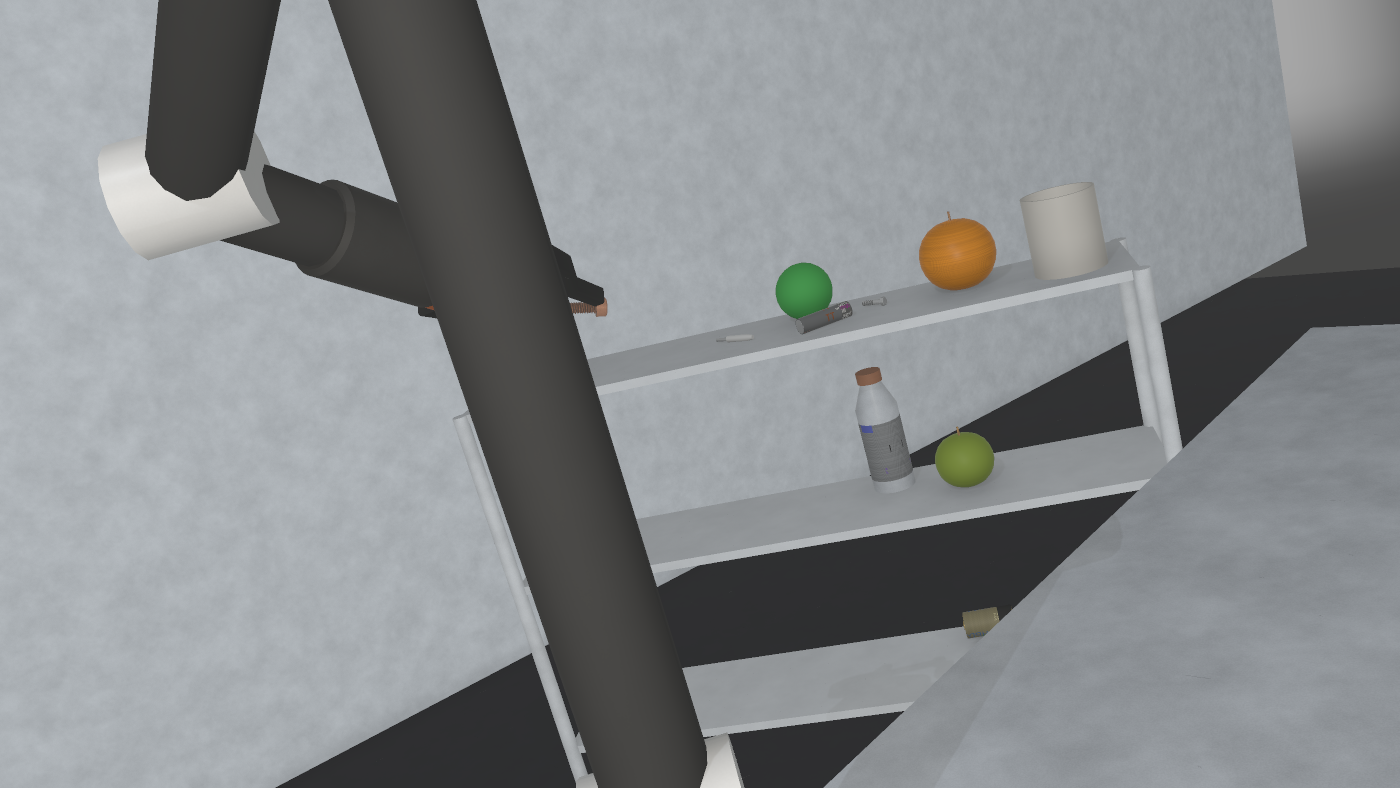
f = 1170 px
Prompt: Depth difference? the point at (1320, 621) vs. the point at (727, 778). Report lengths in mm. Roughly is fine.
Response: 211 millimetres more distance.

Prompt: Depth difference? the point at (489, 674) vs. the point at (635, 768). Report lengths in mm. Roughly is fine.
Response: 2445 millimetres more distance.

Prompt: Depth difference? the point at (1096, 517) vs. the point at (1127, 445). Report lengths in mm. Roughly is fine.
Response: 1442 millimetres more distance.

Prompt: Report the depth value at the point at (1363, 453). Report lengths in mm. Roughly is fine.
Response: I'd say 818 millimetres.

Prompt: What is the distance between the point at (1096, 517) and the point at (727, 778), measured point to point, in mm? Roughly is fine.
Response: I get 2542 millimetres.

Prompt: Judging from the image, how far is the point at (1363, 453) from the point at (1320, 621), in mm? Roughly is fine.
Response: Close to 235 millimetres.

